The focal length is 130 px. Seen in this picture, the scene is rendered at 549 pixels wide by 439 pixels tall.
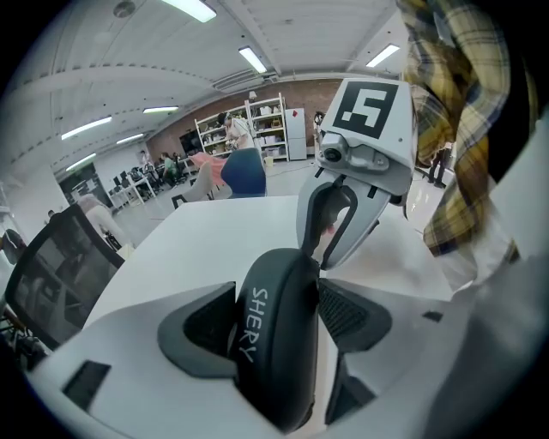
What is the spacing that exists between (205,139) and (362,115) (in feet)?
17.500

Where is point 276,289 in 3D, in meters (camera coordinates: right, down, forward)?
(0.000, 0.057, 0.097)

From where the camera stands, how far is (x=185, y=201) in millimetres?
974

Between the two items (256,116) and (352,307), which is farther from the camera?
(256,116)

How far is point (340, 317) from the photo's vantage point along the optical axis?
0.074 m

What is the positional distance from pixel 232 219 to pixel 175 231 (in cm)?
15.1

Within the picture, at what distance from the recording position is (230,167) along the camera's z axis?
3.467 feet

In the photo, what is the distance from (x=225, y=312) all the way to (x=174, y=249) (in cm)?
21.9

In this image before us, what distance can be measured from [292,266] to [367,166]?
0.369 feet

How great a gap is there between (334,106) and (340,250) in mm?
148

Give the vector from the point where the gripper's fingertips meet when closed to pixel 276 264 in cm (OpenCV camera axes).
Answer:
(-0.8, -1.2, 0.2)

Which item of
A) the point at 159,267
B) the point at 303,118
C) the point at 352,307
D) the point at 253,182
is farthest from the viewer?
the point at 303,118

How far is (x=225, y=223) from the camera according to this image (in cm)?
27.2

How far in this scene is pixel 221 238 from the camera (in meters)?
0.235

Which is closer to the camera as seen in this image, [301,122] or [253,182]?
[253,182]

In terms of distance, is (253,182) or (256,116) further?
(256,116)

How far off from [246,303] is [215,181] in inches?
92.27

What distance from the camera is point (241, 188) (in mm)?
1154

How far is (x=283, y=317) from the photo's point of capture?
0.267 ft

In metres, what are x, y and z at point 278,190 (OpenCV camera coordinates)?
(0.027, -0.534, 2.457)

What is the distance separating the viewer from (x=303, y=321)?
0.085m

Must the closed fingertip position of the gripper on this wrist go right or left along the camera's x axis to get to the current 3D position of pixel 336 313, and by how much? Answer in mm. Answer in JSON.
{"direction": "right", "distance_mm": 36}

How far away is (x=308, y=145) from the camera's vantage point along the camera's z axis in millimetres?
3748

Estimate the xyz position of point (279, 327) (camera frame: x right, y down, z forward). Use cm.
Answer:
(0.2, 7.6, 7.6)

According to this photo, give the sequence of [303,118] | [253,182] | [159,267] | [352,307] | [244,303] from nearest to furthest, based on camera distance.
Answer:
1. [352,307]
2. [244,303]
3. [159,267]
4. [253,182]
5. [303,118]

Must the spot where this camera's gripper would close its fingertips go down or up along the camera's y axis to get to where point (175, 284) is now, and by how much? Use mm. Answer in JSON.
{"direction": "down", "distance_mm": 48}

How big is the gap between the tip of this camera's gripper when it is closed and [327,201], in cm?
10.4
